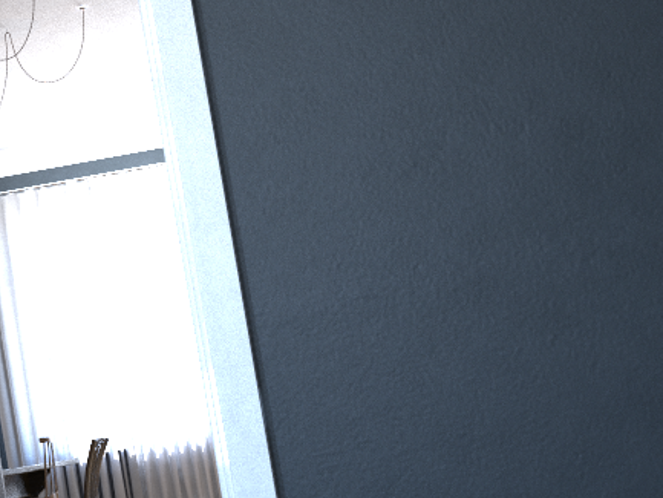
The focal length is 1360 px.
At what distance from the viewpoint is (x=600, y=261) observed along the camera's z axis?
247 cm

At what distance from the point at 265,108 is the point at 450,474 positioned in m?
0.76

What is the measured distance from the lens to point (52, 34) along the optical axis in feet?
24.5

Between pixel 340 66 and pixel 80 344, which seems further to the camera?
pixel 80 344

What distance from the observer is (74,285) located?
10.1 meters

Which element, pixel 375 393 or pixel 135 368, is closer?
pixel 375 393

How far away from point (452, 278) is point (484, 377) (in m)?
0.19

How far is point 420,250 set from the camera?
2.50 metres

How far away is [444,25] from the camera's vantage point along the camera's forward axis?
2542 mm

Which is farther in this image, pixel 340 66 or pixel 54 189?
pixel 54 189

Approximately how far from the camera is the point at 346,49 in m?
2.55

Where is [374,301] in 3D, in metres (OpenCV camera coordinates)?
(0.08, 0.10, 2.49)

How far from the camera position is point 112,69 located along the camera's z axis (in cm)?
832

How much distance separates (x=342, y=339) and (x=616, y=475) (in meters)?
0.55

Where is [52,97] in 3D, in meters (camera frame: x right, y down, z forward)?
(-1.76, -0.96, 8.69)

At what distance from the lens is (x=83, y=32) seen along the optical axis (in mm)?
7094

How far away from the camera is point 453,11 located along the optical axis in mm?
2544

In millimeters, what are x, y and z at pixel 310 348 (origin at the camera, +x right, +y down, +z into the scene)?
(-39, 183, 2487)

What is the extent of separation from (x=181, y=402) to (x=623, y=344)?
25.5 feet

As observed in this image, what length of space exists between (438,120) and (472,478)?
0.66 m

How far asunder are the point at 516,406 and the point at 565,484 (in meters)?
0.17
